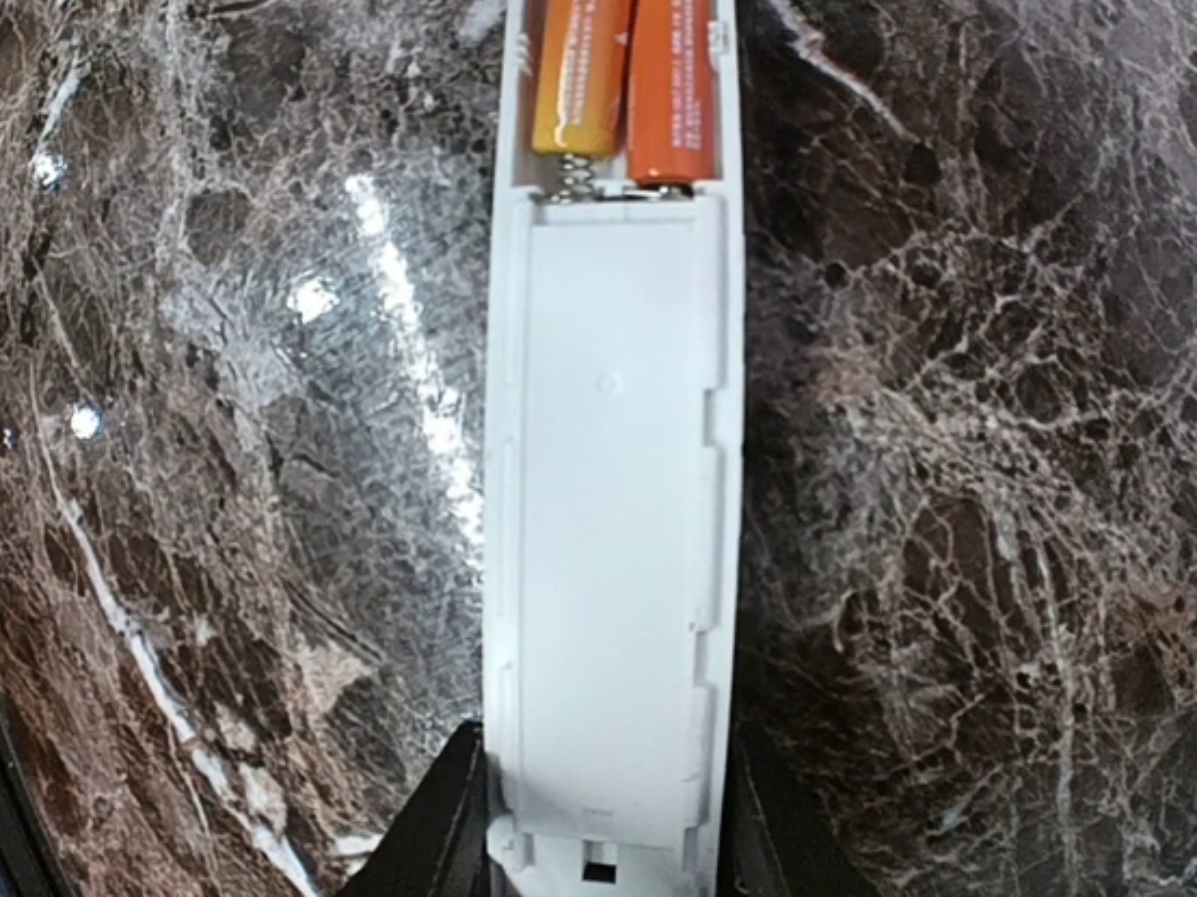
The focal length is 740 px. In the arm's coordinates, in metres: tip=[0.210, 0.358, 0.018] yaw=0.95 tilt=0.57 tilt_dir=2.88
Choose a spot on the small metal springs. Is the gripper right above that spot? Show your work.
Small metal springs: at (586, 184)
Spot straight below the gripper: (609, 755)
Offset right in the image ~ 0.001 m
Offset up in the image ~ 0.074 m
Image right, in the arm's axes = (cos(yaw), sin(yaw)) = (cos(0.95), sin(0.95)) = (0.582, 0.813)
Image up, in the arm's axes = (-sin(yaw), cos(yaw)) = (-0.813, 0.582)
Move = offset right * image right + offset up * image up = 0.001 * (0.582, 0.813) + 0.074 * (-0.813, 0.582) = (-0.060, 0.044) m
Target = tip + move = (0.210, 0.358) + (-0.060, 0.044) = (0.150, 0.402) m
Length of the move = sqrt((-0.060)**2 + 0.044**2) = 0.074 m
Lined up (within 0.02 m)? 0.074 >= 0.02, so no
